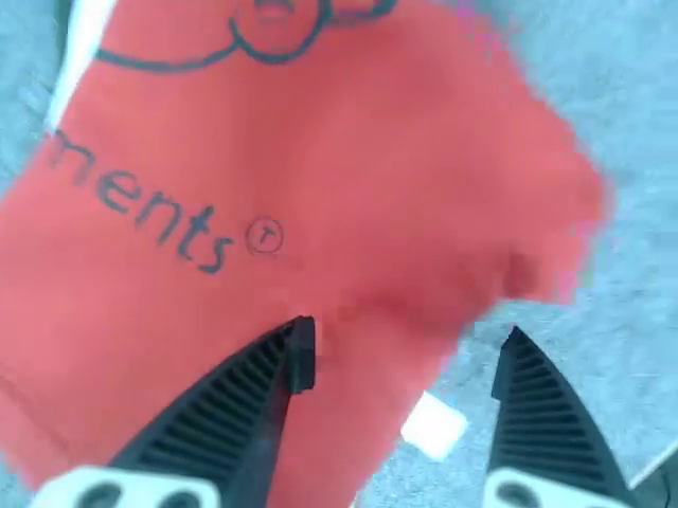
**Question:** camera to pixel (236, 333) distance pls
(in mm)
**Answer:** 195 mm

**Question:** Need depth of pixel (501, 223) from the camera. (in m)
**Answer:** 0.206 m

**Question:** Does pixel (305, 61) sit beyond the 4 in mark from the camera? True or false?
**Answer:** true

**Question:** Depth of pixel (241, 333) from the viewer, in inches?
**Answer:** 7.7 in

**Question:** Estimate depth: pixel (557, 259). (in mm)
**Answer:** 215 mm

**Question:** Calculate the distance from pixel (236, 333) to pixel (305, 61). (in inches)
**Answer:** 4.4 in

